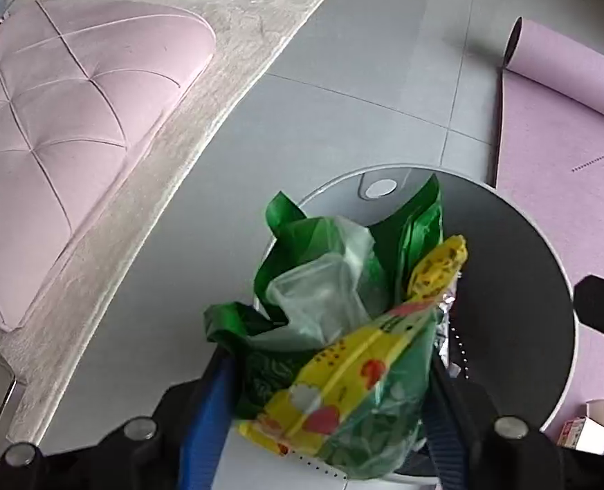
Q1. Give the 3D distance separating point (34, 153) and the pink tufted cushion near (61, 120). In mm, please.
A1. 68

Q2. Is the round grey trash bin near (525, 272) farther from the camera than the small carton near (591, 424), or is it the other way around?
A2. small carton

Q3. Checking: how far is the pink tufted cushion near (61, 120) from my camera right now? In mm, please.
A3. 559

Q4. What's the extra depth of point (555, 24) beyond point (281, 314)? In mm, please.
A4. 872

